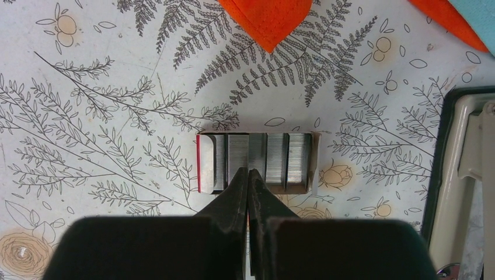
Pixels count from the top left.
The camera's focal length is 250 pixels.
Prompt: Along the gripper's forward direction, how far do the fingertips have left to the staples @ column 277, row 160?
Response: Depth-wise, along the approach, the staples @ column 277, row 160 lies in front of the fingers by 0.8 cm.

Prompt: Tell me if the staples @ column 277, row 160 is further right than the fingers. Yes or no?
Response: Yes.

